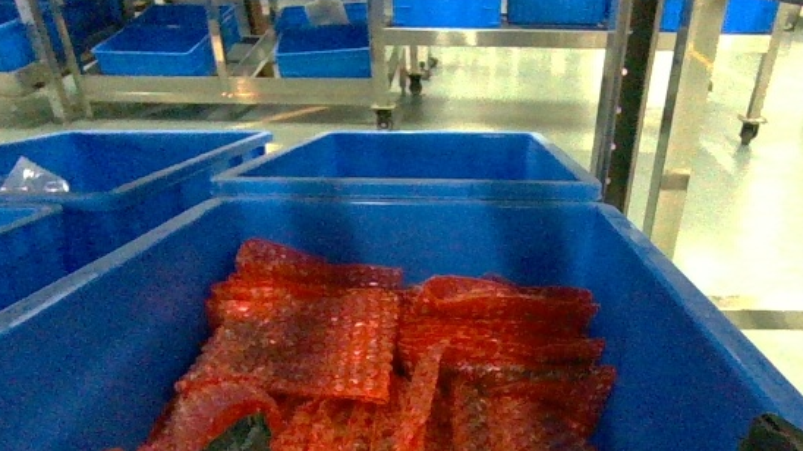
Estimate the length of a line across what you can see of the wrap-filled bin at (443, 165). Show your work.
Physical span ≈ 35.1 cm
Edge pixels: (251, 162), (582, 168)
Span in the image = √((582 − 251)² + (168 − 162)²) = 331 px
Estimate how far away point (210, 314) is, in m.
0.450
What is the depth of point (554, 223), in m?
0.515
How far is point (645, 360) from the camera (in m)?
0.348
